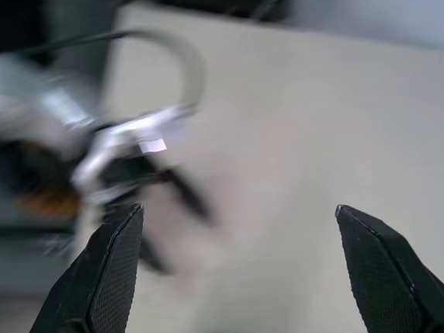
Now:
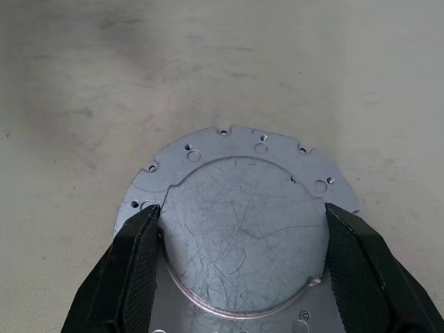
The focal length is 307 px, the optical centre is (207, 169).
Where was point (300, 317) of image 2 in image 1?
out of view
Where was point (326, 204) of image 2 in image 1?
on the gripper
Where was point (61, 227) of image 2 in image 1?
out of view
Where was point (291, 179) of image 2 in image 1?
out of view
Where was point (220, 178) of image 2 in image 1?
out of view
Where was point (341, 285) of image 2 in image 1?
on the gripper
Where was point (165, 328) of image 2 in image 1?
out of view
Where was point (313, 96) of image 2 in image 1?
out of view
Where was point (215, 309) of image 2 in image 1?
out of view
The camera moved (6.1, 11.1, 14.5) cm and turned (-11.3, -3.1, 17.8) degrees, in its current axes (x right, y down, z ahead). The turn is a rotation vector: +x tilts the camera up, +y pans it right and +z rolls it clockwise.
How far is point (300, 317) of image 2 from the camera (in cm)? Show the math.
In image 1: out of view, so can't triangulate
Estimated depth ≈ 8.9 cm
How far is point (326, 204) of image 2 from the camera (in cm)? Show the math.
In image 1: it moves with the camera, so can't triangulate
Estimated depth ≈ 10.1 cm
